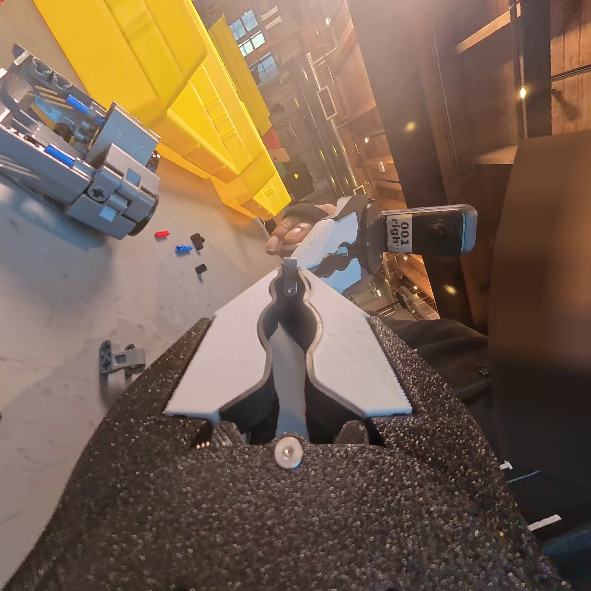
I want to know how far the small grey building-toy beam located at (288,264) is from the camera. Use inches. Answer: 5.3 inches
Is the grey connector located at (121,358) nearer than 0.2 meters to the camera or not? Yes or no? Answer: yes
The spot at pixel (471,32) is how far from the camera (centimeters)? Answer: 257.6 centimeters
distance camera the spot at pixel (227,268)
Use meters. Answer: 0.305 meters
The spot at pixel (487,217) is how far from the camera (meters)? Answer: 3.600 meters
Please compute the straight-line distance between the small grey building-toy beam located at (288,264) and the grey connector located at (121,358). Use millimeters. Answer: 91 millimeters
